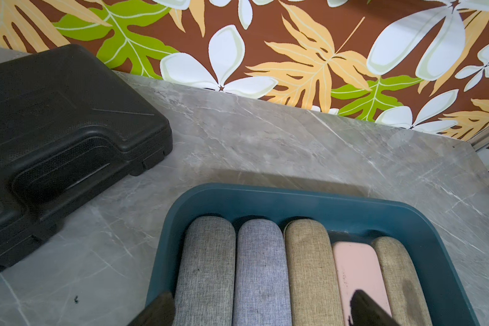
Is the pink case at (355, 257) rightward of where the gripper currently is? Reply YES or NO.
YES.
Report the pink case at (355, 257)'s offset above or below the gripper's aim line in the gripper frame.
Down 119 millimeters.
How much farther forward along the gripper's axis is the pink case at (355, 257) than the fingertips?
146 millimeters.
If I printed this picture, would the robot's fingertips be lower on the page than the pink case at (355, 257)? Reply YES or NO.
YES.
